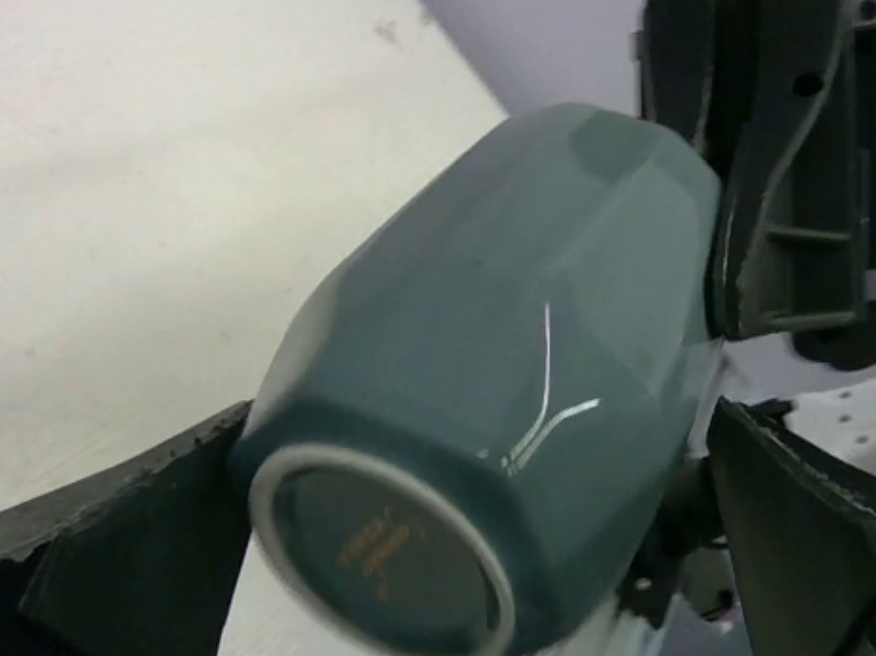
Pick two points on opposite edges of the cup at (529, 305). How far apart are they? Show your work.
Actual span ≈ 11.4 cm
Opposite edges: (362, 641), (625, 116)
Span in pixels = √((625 − 362)² + (641 − 116)²) = 587 px
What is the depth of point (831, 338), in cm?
32.5
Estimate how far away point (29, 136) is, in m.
0.402
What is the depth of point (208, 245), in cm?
45.1
